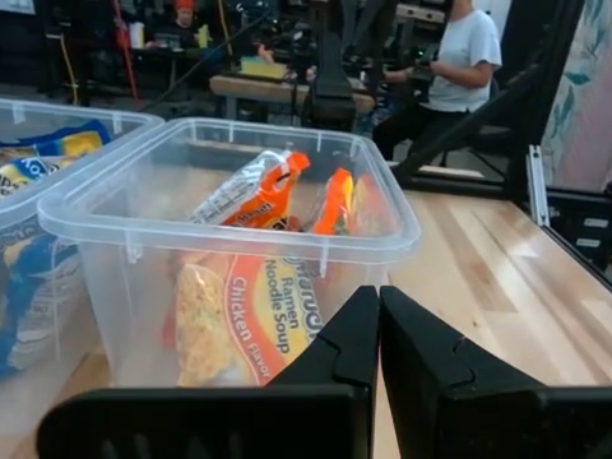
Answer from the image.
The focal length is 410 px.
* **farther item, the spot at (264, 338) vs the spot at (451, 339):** the spot at (264, 338)
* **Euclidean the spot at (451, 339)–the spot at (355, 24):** 41.4 cm
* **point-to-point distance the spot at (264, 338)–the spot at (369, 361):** 18.6 cm
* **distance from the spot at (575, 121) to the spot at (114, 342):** 382.9 cm
